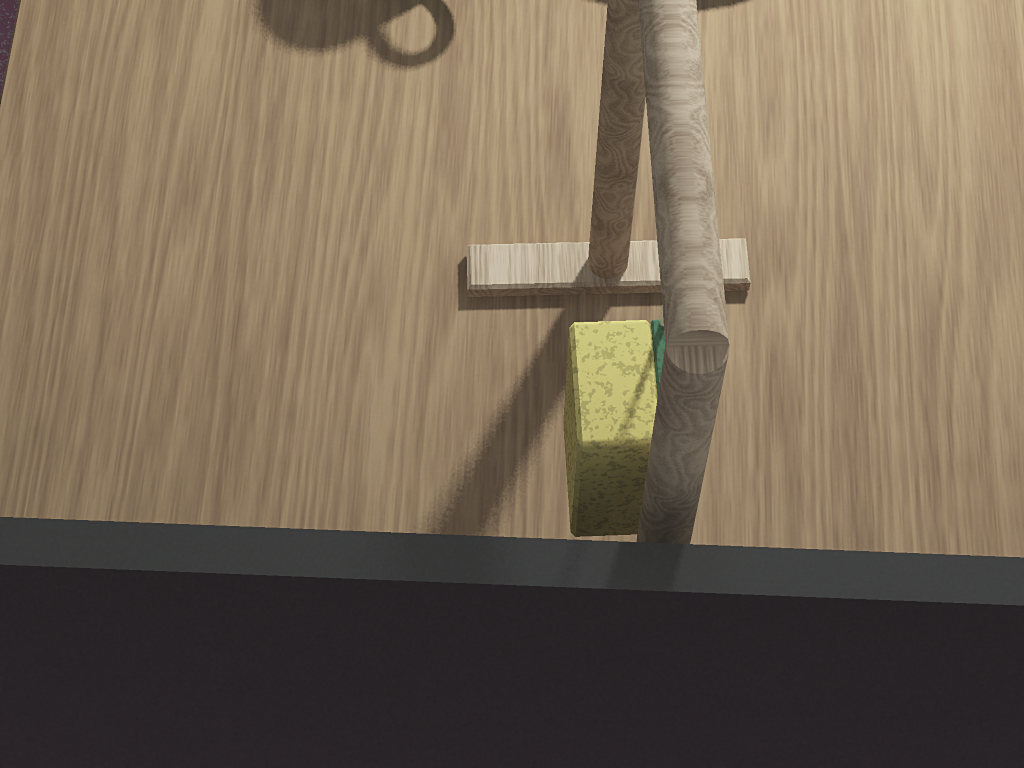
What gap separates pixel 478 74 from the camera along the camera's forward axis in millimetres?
1250

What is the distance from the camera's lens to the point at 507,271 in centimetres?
116.8

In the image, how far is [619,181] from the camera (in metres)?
1.081

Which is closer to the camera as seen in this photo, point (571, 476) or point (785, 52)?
point (571, 476)

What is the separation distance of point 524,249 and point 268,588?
16.56 inches

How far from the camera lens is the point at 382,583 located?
78.9 centimetres

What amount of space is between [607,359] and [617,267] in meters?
0.313

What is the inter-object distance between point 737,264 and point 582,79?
0.536 feet

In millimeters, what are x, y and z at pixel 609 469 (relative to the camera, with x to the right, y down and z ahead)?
(40, 35, 851)

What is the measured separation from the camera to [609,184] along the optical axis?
1085 millimetres

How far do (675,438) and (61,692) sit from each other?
1.031ft

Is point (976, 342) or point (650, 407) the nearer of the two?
point (650, 407)

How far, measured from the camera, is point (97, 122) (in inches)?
48.43

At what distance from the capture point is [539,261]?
1.171 m

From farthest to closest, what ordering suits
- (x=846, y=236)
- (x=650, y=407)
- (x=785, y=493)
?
(x=846, y=236) → (x=785, y=493) → (x=650, y=407)

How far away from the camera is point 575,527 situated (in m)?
0.900

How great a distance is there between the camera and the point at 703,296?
2.402 feet

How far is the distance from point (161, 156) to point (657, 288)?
0.997ft

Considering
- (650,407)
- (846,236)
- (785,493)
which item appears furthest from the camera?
(846,236)

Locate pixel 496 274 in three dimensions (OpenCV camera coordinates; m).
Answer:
(-0.009, -0.062, 1.167)

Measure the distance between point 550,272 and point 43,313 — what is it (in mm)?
287

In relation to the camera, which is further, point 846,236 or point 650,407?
point 846,236

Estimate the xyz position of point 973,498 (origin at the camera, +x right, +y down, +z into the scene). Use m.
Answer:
(0.249, 0.062, 1.115)
